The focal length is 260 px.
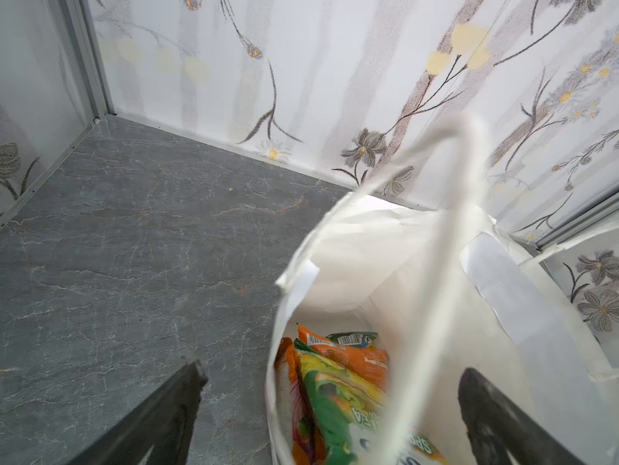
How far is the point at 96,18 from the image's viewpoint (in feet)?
1.354

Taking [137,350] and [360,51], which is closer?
[137,350]

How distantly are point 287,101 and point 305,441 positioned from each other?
49.0 cm

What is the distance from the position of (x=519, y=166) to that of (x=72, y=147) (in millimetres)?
901

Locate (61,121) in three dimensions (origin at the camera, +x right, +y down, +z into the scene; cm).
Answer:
(-39.0, -16.4, 44.2)

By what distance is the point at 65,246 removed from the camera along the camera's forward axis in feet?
1.130

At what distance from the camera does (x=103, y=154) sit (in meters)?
0.433

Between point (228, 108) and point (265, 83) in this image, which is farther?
point (228, 108)

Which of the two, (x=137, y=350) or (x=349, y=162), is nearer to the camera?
(x=137, y=350)

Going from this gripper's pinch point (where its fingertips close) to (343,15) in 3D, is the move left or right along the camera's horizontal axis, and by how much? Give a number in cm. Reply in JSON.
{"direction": "right", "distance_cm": 4.8}

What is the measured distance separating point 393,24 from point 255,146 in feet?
1.084

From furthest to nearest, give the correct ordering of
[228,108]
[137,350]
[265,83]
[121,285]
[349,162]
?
[349,162]
[228,108]
[265,83]
[121,285]
[137,350]

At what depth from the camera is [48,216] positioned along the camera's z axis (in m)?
0.357

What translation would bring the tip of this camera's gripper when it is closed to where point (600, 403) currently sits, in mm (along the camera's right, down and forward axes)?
(174, 50, 53)

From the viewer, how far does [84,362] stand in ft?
0.947

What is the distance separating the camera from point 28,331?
0.290m

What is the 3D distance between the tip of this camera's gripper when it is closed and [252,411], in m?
0.266

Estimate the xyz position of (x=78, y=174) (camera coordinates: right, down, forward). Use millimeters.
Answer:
(-331, -78, 401)

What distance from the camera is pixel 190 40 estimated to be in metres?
0.430

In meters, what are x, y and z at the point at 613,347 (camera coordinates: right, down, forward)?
(0.773, 0.273, 0.598)

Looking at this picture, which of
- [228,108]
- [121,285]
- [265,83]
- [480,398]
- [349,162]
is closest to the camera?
[480,398]

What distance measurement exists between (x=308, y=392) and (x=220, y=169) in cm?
40.7

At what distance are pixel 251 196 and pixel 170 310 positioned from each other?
22.1 cm

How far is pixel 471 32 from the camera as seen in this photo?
0.406 m

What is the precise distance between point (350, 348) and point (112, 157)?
1.484 ft

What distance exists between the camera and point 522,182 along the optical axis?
2.057 ft

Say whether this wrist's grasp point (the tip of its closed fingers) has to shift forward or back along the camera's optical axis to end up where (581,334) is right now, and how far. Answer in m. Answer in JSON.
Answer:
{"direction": "forward", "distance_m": 0.075}
